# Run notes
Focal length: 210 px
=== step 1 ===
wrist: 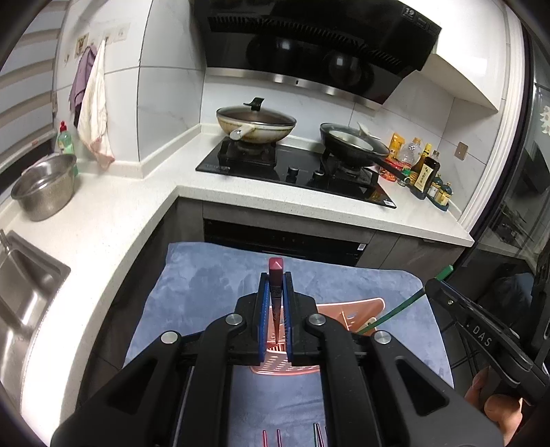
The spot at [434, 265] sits 83.1 cm from the camera.
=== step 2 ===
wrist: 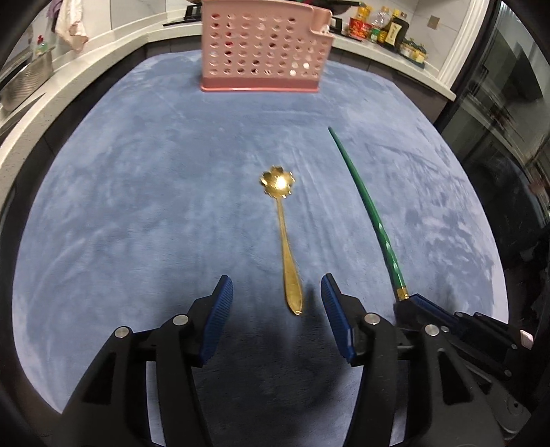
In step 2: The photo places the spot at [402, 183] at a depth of 21.8 cm.
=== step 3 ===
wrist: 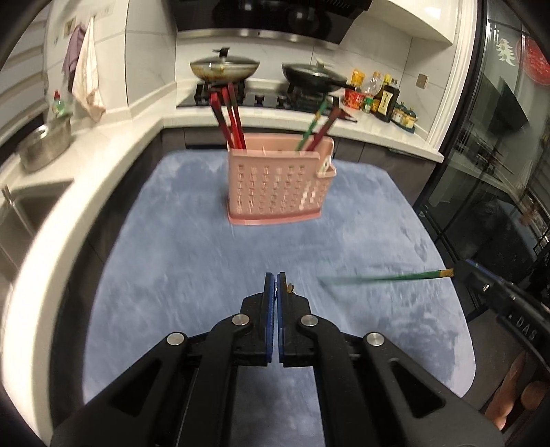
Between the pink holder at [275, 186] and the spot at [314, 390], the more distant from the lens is the pink holder at [275, 186].
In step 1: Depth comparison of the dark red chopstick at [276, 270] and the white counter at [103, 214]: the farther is the white counter.
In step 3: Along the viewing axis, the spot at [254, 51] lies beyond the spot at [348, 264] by 54.5 cm.
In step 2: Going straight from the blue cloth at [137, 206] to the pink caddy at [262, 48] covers 24.5 cm.
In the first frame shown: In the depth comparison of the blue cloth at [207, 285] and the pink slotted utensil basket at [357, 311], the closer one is the pink slotted utensil basket.
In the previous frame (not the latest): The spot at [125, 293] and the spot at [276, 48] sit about 31.9 cm from each other.
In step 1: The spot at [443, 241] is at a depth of 70.5 cm.
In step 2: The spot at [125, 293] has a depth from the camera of 12.0 cm.
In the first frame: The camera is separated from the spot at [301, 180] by 74.2 cm.
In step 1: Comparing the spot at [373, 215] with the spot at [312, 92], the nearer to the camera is the spot at [373, 215].
